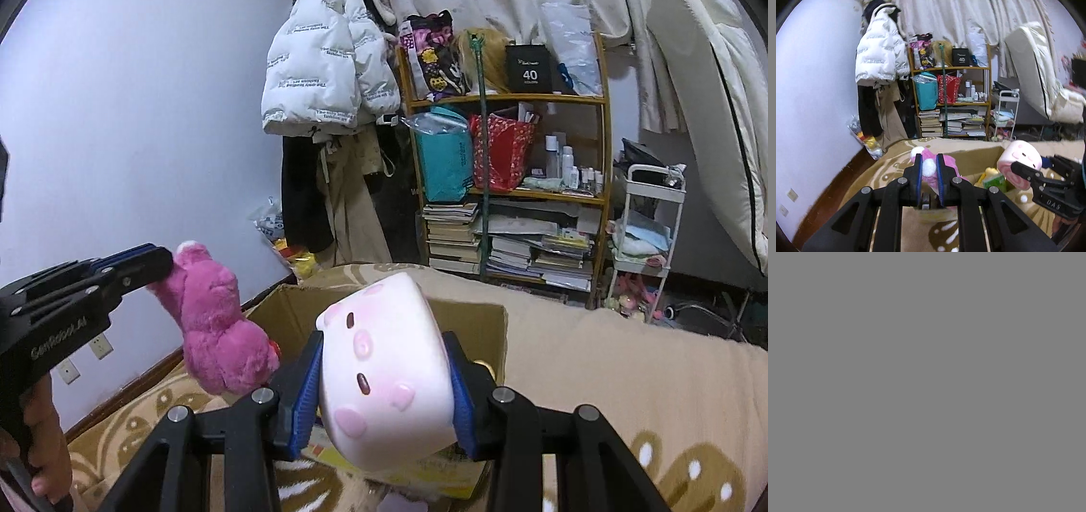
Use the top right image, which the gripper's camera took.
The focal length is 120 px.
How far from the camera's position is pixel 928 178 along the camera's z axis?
0.382ft

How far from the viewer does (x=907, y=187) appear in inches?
3.01

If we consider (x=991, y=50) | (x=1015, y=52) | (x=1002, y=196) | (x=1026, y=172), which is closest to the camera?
(x=1002, y=196)

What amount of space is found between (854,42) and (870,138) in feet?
3.459

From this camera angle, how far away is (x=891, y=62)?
0.688 meters

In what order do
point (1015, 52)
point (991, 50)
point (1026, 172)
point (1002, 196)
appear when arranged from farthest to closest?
point (991, 50)
point (1015, 52)
point (1026, 172)
point (1002, 196)

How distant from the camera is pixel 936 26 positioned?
890mm

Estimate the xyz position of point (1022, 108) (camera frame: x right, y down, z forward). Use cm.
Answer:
(115.3, -22.6, 113.4)

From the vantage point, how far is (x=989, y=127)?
119.1cm

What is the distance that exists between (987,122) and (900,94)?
894 millimetres

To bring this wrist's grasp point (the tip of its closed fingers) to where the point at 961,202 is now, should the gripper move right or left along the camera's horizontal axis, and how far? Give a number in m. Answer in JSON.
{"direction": "right", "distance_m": 0.019}

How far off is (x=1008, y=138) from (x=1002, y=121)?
335 millimetres

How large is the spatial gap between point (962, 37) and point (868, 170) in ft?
4.058

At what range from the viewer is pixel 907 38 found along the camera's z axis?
3.163 ft

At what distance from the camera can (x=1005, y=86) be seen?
792 mm

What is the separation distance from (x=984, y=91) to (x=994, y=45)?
1.716ft

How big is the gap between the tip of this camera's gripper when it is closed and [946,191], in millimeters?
60

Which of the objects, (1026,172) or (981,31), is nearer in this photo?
(1026,172)

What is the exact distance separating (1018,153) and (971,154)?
0.550ft

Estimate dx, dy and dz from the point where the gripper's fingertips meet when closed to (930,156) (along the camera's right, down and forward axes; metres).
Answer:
(0.001, -0.002, -0.002)

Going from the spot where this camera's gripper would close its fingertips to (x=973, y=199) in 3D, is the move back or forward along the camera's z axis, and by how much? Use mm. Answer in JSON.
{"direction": "back", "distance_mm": 71}

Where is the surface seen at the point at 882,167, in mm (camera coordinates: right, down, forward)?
(-198, 172, 452)

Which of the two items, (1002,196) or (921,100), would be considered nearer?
(1002,196)

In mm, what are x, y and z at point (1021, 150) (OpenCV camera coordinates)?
(140, 37, 139)

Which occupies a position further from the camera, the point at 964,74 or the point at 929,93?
the point at 964,74

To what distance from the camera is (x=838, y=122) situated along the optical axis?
84.2cm

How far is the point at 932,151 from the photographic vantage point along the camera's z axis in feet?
1.638
